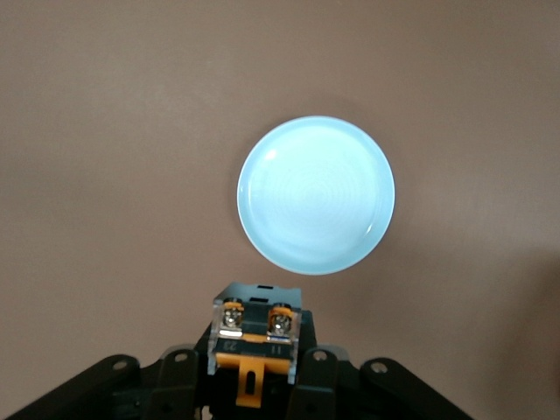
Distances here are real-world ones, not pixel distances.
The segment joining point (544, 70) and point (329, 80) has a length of 26.2 centimetres.
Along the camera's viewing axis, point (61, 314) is 43.3 centimetres out.
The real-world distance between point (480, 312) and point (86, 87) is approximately 57.1 centimetres.
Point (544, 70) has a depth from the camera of 40.7 centimetres.
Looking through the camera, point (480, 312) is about 44.5 centimetres away.
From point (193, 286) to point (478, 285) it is 36.9 centimetres.
